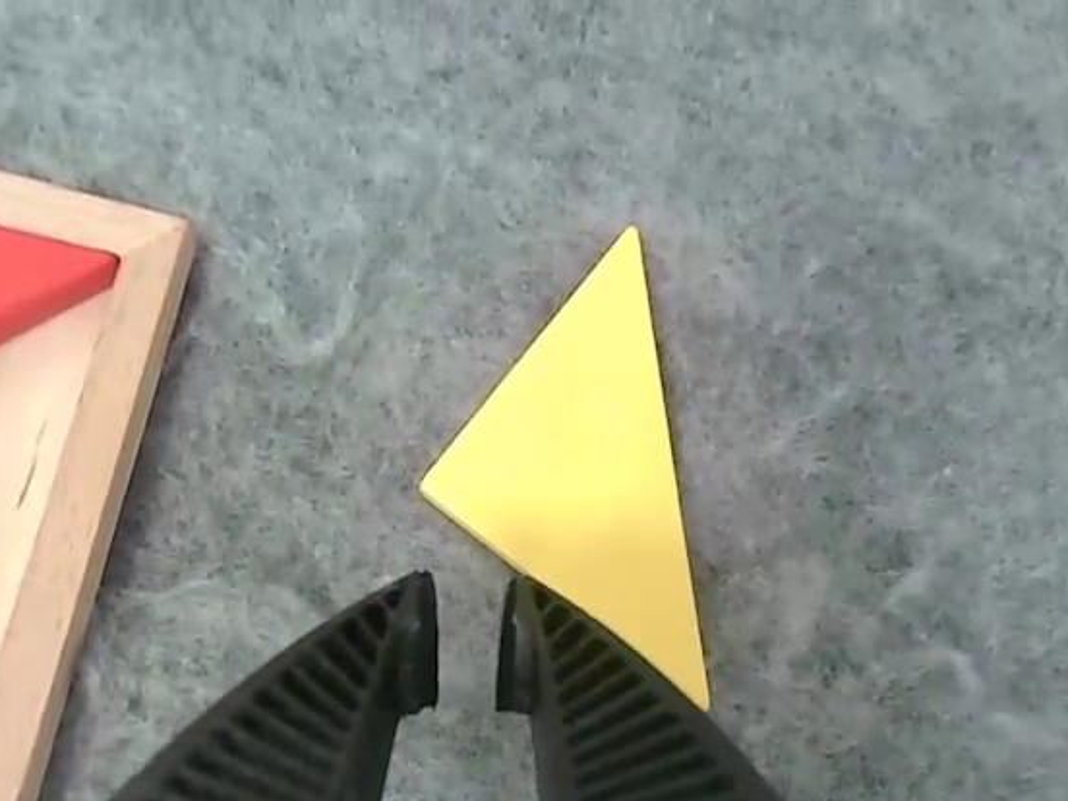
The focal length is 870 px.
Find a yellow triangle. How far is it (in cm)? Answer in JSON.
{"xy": [556, 474], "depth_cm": 16.8}
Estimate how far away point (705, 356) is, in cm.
18.4
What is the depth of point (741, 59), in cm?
20.0
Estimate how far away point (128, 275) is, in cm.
16.5
